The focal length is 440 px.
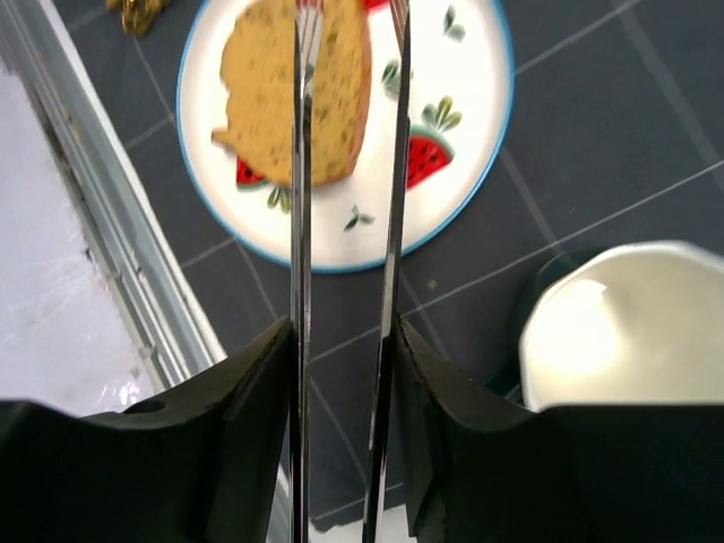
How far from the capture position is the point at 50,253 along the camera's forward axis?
1.138ft

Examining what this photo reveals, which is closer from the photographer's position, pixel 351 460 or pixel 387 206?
pixel 387 206

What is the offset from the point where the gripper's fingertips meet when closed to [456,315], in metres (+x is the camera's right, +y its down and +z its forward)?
(0.063, 0.006, 0.120)

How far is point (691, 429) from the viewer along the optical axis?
33 millimetres

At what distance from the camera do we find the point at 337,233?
0.278 meters

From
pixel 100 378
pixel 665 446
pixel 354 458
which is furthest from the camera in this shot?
pixel 100 378

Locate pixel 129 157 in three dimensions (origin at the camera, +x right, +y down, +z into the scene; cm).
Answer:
(-17.0, -8.8, 32.0)

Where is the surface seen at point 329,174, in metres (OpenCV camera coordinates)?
(-0.019, -0.060, 0.256)

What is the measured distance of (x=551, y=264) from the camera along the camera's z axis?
25.3 centimetres

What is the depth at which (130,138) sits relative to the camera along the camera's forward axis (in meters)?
0.318

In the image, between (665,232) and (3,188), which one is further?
(3,188)

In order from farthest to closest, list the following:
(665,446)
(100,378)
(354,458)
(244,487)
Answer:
(100,378)
(354,458)
(244,487)
(665,446)

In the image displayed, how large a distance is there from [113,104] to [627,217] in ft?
1.145

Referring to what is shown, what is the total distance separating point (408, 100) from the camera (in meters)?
0.261

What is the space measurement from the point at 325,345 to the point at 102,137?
8.92 inches

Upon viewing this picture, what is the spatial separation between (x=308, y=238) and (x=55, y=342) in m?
0.237

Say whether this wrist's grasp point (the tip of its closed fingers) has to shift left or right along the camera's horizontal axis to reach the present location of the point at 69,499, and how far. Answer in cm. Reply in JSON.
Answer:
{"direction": "left", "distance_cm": 2.0}

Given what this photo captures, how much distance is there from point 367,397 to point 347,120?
172mm

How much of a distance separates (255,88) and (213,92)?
48 mm

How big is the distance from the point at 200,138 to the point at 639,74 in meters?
0.262

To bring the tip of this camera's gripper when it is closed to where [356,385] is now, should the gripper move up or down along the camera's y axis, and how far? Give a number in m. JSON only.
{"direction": "down", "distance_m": 0.053}

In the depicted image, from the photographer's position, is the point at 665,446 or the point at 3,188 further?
the point at 3,188

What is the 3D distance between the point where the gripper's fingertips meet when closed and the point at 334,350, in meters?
0.146

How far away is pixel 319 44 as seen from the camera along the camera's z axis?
249 millimetres

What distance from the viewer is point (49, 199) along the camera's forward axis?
34.3cm

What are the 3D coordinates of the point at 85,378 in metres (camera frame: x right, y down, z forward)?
(-0.220, 0.079, 0.348)

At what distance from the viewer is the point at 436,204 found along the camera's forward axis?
0.258 m
